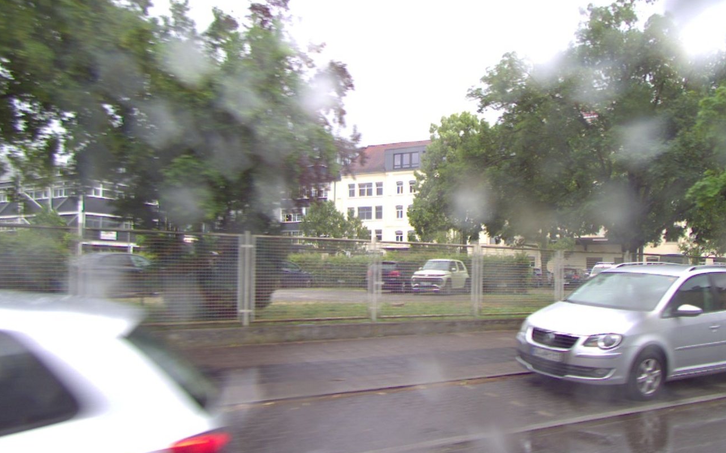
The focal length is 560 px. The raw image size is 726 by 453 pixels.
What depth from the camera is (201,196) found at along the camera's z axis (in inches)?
358

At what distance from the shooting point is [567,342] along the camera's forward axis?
6.68m

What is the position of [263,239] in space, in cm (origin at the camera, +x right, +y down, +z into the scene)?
(-215, 28, 1221)

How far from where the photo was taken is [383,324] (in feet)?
35.7

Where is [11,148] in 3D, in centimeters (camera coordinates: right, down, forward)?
(-898, -190, 1489)

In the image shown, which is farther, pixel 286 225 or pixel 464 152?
pixel 464 152

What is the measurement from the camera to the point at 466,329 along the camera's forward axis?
11.6 meters

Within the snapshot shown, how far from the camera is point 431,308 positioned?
13213 millimetres

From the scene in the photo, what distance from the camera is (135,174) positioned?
35.4 ft

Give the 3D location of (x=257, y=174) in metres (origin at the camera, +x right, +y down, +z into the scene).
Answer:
(-1.85, -0.87, 9.99)

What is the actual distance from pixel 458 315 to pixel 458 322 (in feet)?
0.49

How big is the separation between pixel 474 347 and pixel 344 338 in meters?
2.36

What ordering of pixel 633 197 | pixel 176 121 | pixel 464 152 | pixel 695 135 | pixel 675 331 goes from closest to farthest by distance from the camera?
pixel 675 331, pixel 176 121, pixel 695 135, pixel 633 197, pixel 464 152

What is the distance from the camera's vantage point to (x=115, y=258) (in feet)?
29.2

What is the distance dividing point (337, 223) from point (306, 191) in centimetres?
5533

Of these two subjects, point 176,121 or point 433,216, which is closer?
point 176,121

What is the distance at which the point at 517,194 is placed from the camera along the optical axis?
19689 mm

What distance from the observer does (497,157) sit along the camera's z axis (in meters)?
22.0

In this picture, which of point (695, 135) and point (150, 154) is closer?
point (150, 154)

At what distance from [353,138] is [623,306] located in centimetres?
688

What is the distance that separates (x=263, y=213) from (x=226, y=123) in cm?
292

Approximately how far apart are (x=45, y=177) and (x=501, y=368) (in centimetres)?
1313

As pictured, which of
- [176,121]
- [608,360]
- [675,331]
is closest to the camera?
[608,360]
